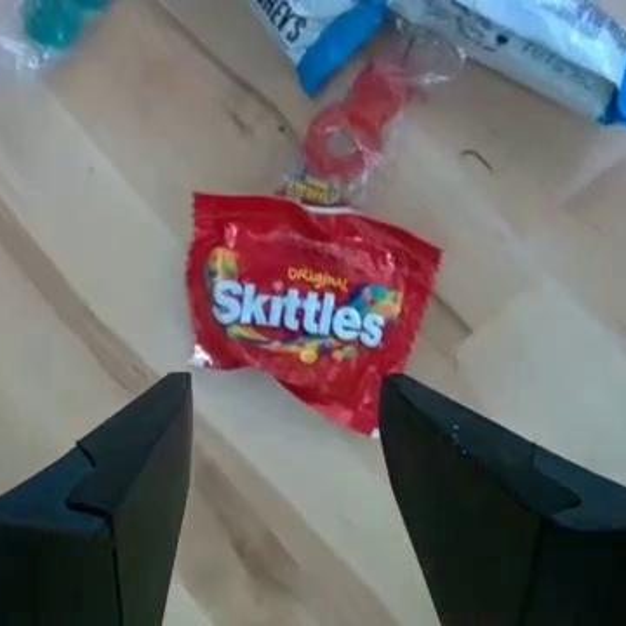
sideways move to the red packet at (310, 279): 0.009 meters right.
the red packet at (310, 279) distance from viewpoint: 0.180 meters.
